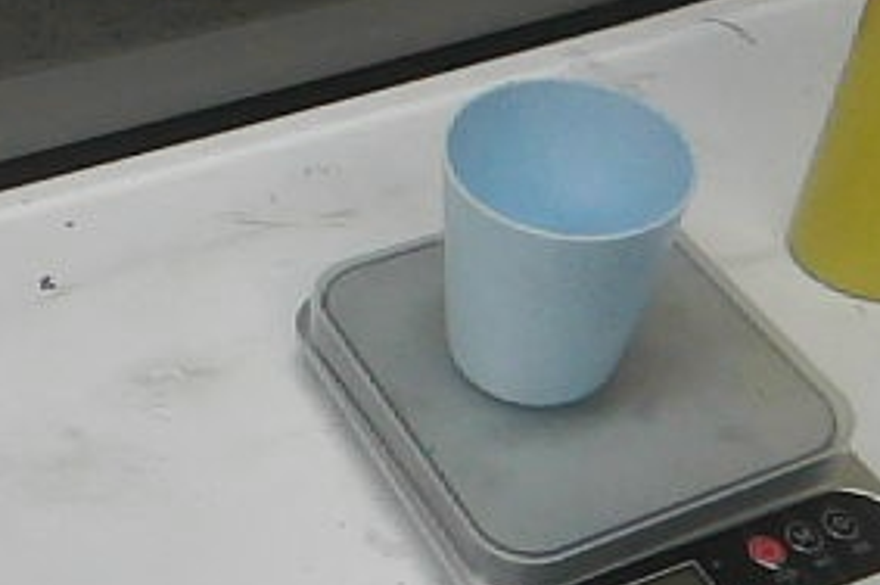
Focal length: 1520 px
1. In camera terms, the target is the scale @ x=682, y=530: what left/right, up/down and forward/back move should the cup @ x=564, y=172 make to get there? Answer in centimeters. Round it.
right by 4, down by 11 and back by 0
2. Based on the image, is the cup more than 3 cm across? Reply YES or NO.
YES
